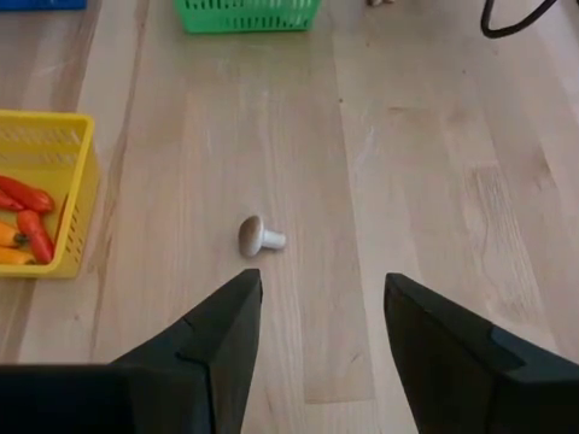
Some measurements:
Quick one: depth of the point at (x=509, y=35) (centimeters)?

42.8

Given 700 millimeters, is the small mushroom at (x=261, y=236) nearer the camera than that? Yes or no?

Yes.

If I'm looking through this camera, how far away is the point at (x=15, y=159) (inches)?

11.7

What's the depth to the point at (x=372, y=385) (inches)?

10.4

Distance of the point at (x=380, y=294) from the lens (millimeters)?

292

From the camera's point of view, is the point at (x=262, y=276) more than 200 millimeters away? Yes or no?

Yes.

